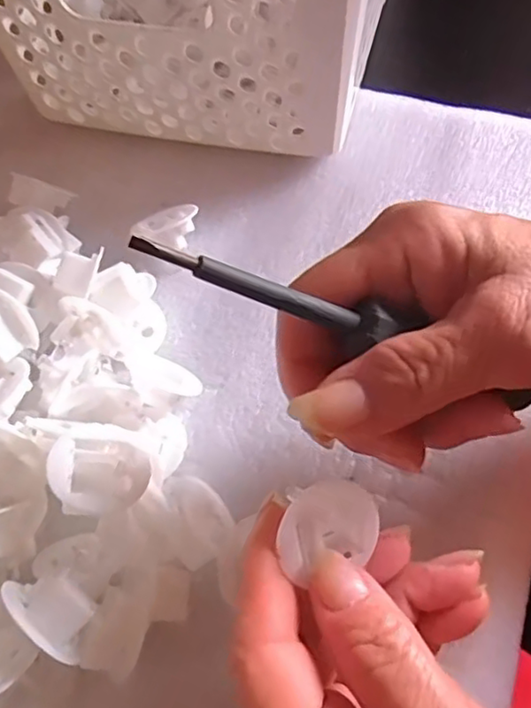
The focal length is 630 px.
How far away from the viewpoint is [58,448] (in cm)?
21.6

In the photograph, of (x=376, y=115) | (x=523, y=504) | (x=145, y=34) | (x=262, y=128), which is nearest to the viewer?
(x=523, y=504)

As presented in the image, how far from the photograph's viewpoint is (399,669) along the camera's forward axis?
158 millimetres

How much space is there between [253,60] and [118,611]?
0.228m

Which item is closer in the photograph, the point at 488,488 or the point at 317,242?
the point at 488,488

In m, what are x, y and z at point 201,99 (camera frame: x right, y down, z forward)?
(-0.030, -0.124, 0.306)

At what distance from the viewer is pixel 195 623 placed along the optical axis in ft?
0.722

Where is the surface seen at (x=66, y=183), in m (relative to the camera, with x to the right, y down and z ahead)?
(-0.109, -0.095, 0.357)

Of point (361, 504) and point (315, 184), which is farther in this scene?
point (315, 184)

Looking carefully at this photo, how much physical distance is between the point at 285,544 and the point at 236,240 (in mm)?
174

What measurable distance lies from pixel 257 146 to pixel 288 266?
7.6 cm

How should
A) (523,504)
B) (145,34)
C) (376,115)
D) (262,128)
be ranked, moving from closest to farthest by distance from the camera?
(523,504) → (145,34) → (262,128) → (376,115)

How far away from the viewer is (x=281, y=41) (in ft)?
0.868

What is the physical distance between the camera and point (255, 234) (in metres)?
0.315

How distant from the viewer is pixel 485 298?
0.167 m

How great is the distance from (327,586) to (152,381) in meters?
0.114

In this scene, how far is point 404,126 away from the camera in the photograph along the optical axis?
0.343 m

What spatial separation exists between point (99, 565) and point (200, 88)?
0.702ft

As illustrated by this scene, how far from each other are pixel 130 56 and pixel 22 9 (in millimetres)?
50

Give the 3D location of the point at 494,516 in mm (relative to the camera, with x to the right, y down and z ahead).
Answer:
(90, 63, 244)

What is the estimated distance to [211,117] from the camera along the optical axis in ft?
1.040

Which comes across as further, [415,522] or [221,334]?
[221,334]

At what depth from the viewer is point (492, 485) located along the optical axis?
246mm
